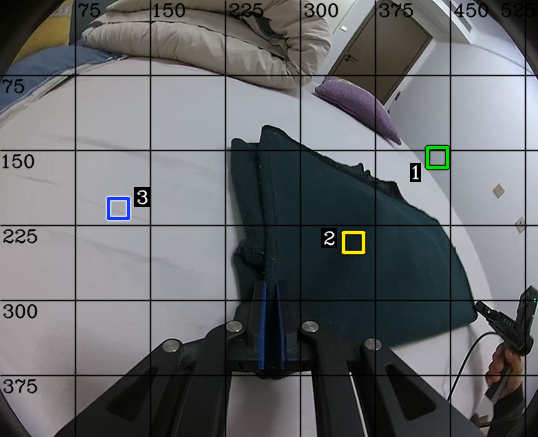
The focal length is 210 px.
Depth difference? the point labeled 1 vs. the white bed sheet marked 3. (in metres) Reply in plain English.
Relative to the camera, the point labeled 1 is deeper than the white bed sheet marked 3 by 1.243 metres.
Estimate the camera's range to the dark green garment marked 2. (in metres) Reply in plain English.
Seen from the camera, the dark green garment marked 2 lies at a depth of 0.188 metres.
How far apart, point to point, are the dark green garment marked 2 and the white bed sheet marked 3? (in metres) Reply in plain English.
The actual distance between the dark green garment marked 2 and the white bed sheet marked 3 is close to 0.208 metres.
